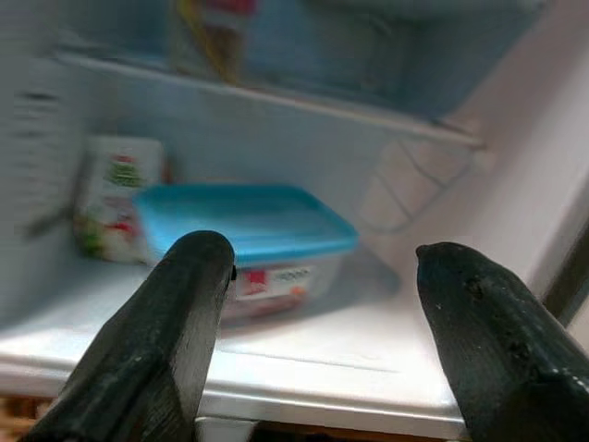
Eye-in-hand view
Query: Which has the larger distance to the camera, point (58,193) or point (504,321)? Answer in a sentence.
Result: Point (58,193) is further.
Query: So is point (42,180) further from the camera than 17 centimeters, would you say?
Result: yes
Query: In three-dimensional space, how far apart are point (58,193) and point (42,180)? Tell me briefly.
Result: approx 2.6 centimeters
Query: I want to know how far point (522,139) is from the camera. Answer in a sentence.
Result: Its depth is about 27.4 centimeters.
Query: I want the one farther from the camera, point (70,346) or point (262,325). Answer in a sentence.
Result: The farther one is point (262,325).
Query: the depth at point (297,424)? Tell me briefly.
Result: Estimated at 29.2 centimeters.
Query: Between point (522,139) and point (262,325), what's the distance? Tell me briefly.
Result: Estimated: 25.1 centimeters.
